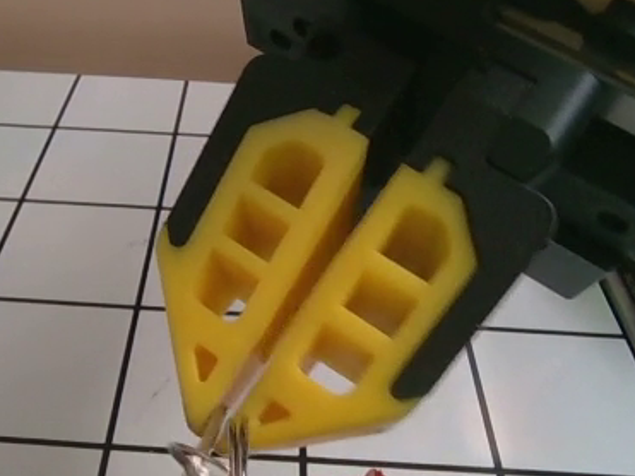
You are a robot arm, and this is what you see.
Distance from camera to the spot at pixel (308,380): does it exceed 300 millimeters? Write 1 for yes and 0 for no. 0
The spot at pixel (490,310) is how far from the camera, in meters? I'd say 0.112 meters.
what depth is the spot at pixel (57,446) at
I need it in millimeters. Somewhere near 323 millimeters.
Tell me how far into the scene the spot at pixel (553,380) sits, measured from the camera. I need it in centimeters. Estimated at 39.8 centimeters.
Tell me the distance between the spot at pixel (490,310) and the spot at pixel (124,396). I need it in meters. Approximately 0.283 meters.
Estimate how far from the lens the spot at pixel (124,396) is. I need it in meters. Estimated at 0.352 meters.
